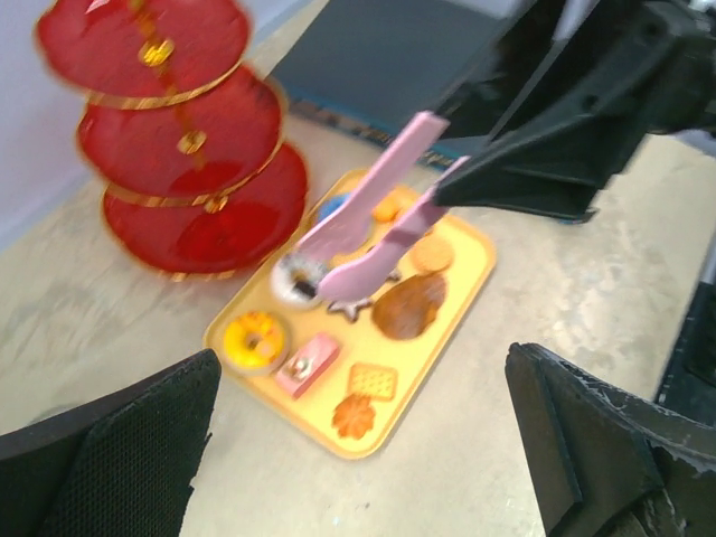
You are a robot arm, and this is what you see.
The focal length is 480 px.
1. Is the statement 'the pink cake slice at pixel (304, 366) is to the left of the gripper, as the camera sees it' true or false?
true
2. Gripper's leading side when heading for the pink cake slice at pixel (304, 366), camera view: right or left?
left
